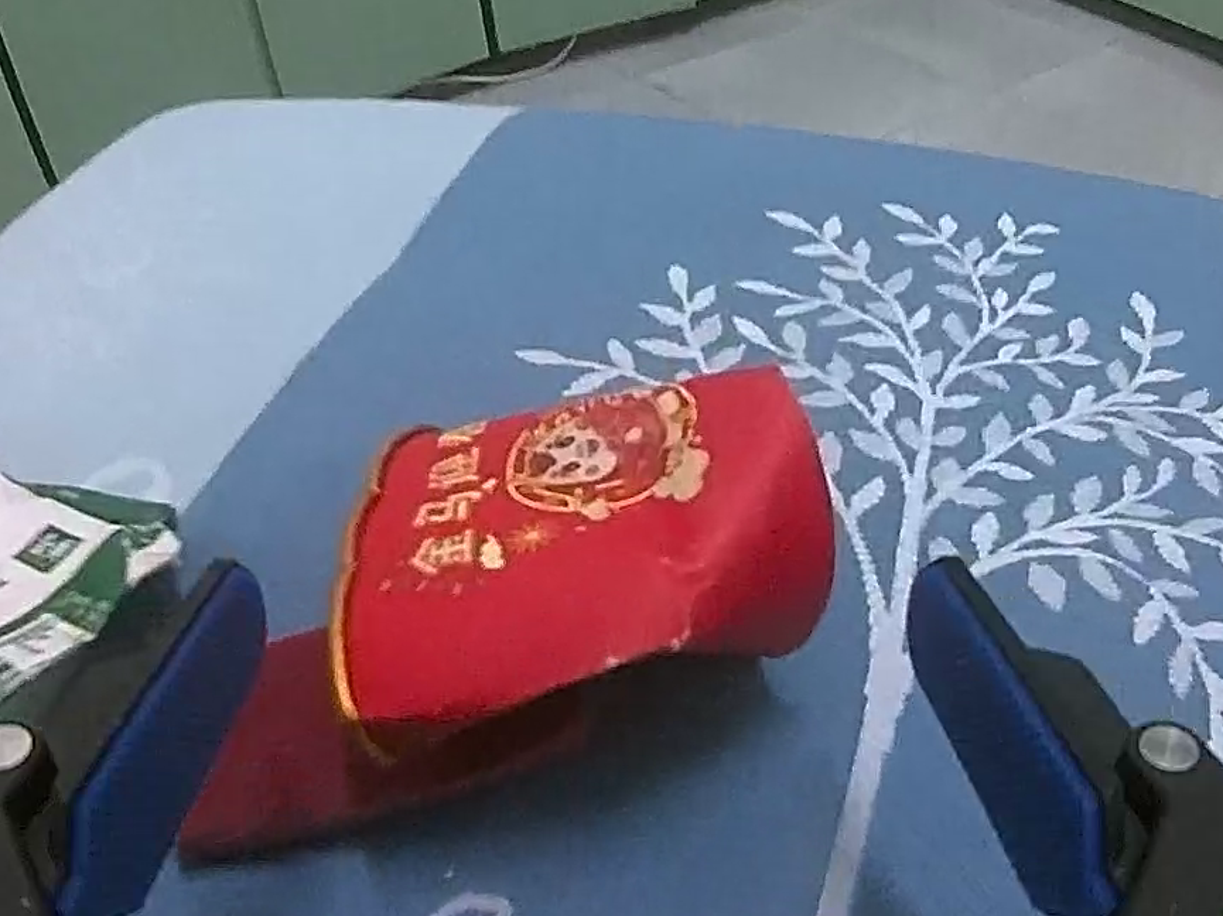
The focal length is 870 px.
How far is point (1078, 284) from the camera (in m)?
0.225
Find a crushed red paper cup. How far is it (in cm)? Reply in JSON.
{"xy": [587, 561], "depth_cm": 12.3}
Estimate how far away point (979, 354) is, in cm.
20.9
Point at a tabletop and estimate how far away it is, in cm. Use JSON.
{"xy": [248, 265], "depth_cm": 28.3}
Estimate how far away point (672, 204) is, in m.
0.279
